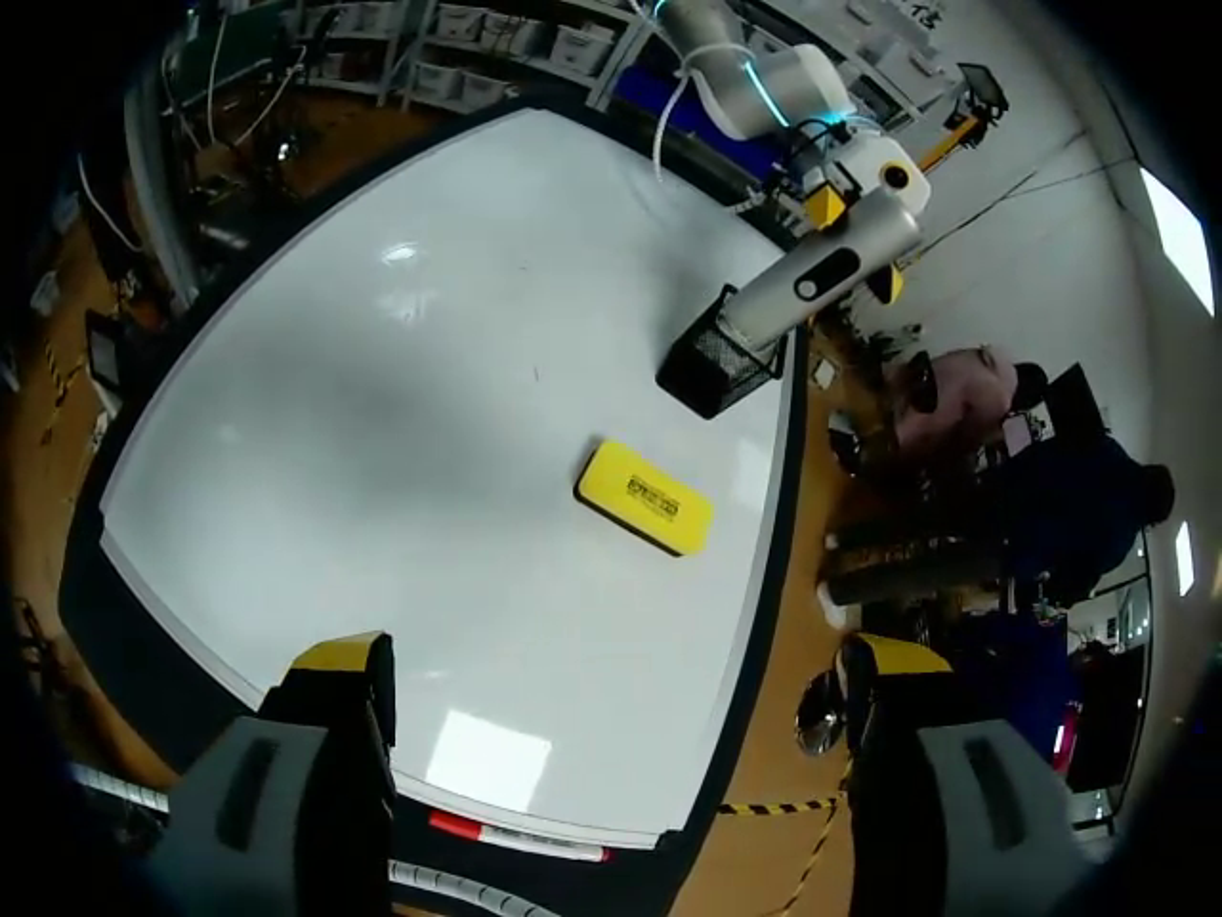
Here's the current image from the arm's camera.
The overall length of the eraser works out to 11.3 cm.
